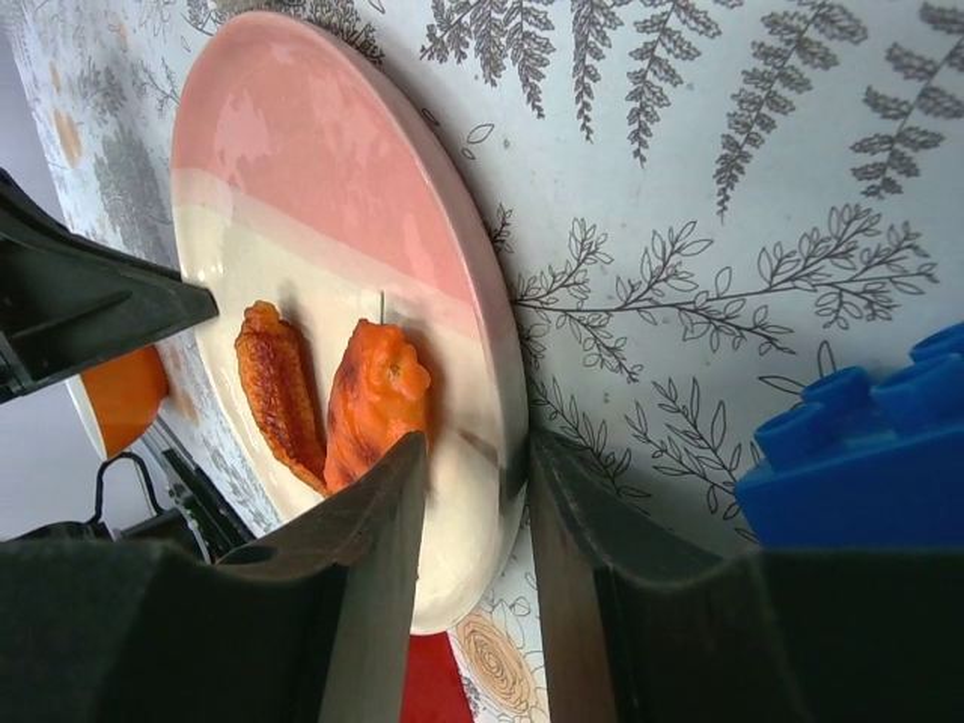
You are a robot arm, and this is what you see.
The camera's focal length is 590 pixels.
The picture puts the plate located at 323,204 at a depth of 7 in.
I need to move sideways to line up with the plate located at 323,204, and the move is 2 in to the left.
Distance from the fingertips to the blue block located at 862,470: 4 in.
